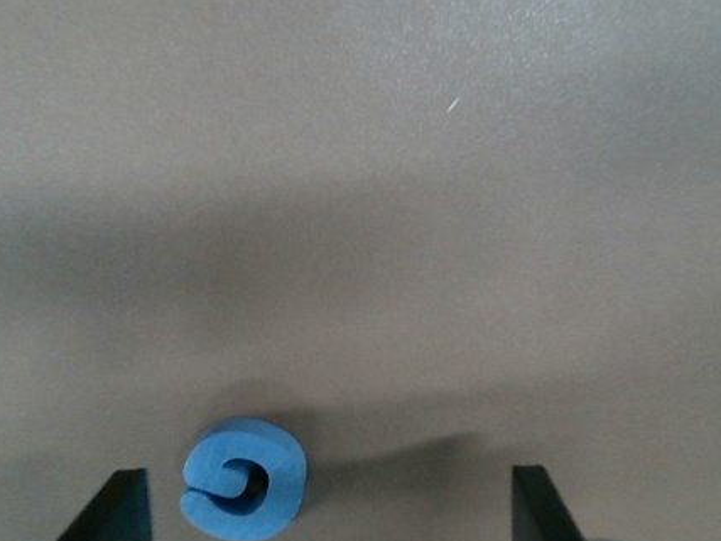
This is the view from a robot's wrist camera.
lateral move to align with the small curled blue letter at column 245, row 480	0.9 inches to the left
